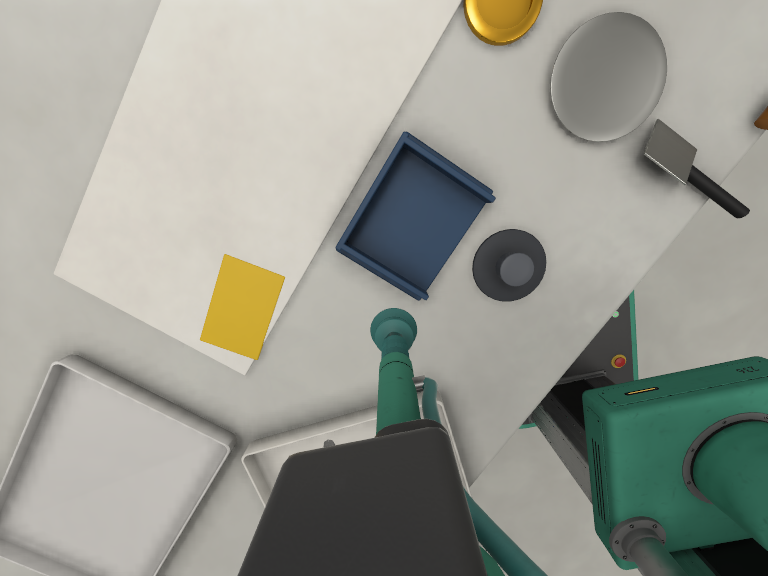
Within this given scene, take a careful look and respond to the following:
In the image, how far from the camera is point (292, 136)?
16.48 inches

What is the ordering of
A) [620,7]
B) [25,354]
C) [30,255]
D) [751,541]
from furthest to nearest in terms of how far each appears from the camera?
[751,541] → [25,354] → [30,255] → [620,7]

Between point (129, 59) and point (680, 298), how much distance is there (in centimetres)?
175.7

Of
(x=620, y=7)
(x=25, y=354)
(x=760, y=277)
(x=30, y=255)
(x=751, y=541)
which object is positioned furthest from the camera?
(x=760, y=277)

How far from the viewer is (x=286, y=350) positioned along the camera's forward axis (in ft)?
1.619

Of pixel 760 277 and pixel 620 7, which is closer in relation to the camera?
pixel 620 7

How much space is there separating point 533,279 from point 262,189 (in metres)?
0.392

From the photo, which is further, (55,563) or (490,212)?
(55,563)

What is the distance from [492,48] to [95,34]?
0.481 meters

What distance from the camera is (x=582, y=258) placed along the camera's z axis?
1.516 feet

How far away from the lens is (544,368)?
502mm

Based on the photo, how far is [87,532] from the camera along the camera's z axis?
569 mm

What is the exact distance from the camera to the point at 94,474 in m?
0.540

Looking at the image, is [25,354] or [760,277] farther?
[760,277]

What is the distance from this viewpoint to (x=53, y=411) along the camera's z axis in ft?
1.679

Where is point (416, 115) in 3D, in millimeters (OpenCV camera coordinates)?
(41, -220, 417)

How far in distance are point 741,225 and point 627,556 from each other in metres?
1.333

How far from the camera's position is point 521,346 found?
49.4cm

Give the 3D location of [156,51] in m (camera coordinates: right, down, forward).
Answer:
(-0.275, -0.286, 0.395)

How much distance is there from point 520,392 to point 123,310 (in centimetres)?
60.6

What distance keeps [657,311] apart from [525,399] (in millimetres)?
1173

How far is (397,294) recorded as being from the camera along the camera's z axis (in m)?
0.473

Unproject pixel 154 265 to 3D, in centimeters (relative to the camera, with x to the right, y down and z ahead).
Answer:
(-32.1, -3.1, 45.8)
